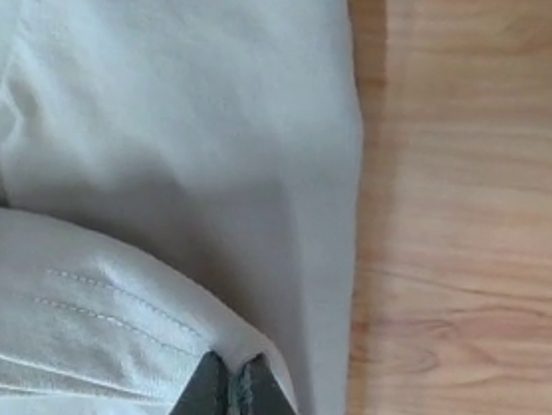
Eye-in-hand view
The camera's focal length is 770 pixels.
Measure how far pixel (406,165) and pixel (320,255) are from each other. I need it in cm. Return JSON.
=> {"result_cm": 3.5}
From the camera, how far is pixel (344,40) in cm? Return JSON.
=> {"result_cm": 15.5}
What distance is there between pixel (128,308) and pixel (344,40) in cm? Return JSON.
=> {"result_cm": 7.9}
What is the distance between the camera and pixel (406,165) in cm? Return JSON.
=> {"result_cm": 16.8}
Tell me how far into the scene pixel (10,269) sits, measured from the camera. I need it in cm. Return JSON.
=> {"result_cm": 18.7}
